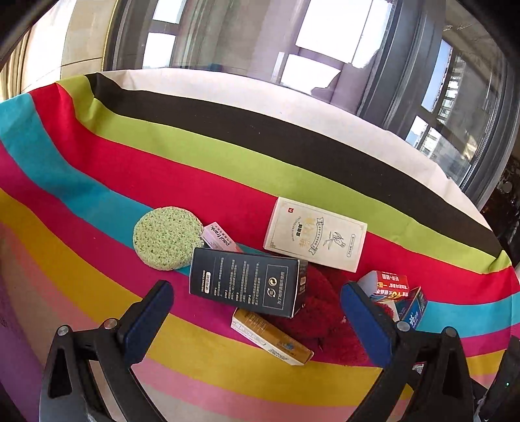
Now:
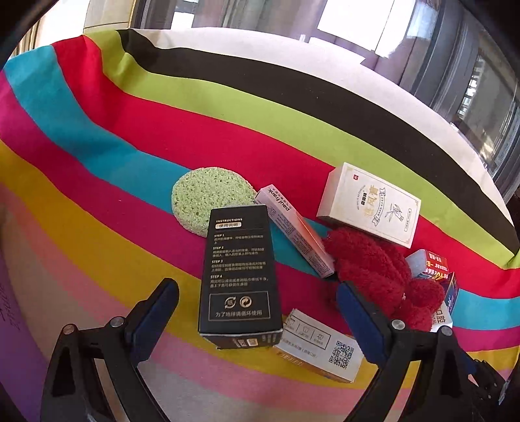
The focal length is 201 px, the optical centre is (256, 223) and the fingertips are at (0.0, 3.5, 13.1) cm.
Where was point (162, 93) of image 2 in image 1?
[127, 135]
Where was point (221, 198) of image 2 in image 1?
[172, 236]
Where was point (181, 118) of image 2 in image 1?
[143, 160]
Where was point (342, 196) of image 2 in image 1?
[276, 229]
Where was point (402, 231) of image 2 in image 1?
[344, 257]
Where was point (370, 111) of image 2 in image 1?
[311, 141]
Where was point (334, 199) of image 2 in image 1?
[269, 233]
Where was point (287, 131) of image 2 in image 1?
[234, 168]
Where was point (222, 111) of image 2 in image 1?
[176, 152]
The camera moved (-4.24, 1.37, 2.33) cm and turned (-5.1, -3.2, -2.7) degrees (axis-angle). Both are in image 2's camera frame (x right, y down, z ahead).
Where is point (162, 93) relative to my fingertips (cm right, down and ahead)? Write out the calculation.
In image 1: (127, 135)
Lens distortion: too large to triangulate
Depth ≈ 18.9 cm
Right of the camera ≈ -11.7 cm
Down from the camera ≈ -16.1 cm
Offset = (right, down, depth) - fingertips = (-11.7, -16.1, 18.9) - (0.0, 3.5, 13.1) = (-11.7, -19.6, 5.8) cm
Between the fingers? no
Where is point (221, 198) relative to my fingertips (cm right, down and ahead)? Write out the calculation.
In image 1: (172, 236)
Lens distortion: too large to triangulate
Depth ≈ 17.0 cm
Right of the camera = (x - centre x) * depth / focal length = (221 - 256) * 17.0 / 201 = -3.0 cm
Down from the camera = (y - centre y) * depth / focal length = (198 - 223) * 17.0 / 201 = -2.1 cm
Offset = (right, down, depth) - fingertips = (-3.0, -2.1, 17.0) - (0.0, 3.5, 13.1) = (-3.0, -5.6, 3.9) cm
Between the fingers? no
